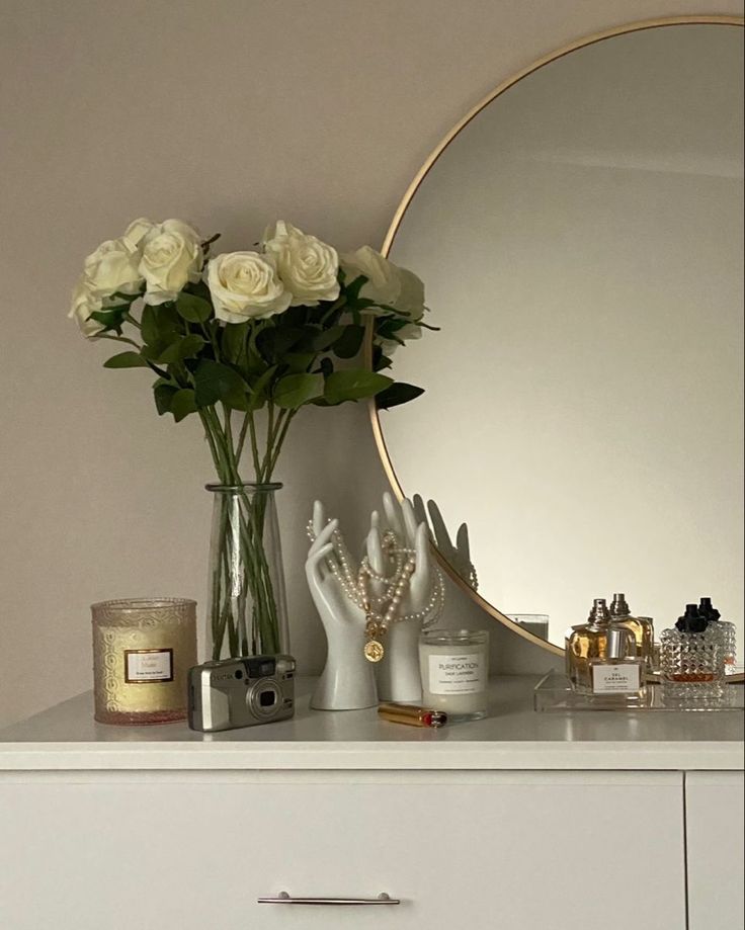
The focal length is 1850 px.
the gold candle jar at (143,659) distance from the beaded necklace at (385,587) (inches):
10
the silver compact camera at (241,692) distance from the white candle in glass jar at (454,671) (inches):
8
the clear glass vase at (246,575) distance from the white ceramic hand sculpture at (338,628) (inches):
5
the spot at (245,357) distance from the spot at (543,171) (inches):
16
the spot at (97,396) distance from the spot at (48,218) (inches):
9
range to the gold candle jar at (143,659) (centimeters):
186
